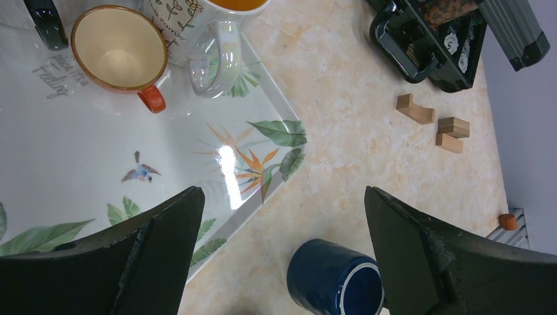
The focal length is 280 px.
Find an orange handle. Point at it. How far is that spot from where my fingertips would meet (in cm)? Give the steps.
Where the fingertips would meet: at (283, 194), depth ≈ 14.9 cm
Orange handle: at (150, 94), depth ≈ 22.9 cm
Ahead = object depth - fingertip depth = 22.9 - 14.9 = 8.0 cm
Right of the fingertips ≈ -10.8 cm
Down from the fingertips ≈ -7.0 cm
Distance = sqrt(ahead^2 + right^2 + down^2) = sqrt(8.0^2 + (-10.8)^2 + (-7.0)^2) = 15.2 cm
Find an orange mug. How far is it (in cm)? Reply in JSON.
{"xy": [119, 47], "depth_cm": 25.6}
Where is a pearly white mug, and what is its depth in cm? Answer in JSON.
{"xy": [200, 24], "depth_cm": 20.8}
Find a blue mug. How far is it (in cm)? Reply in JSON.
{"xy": [333, 279], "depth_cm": 30.5}
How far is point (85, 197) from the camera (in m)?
0.245
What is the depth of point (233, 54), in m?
0.210
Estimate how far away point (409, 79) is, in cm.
46.2
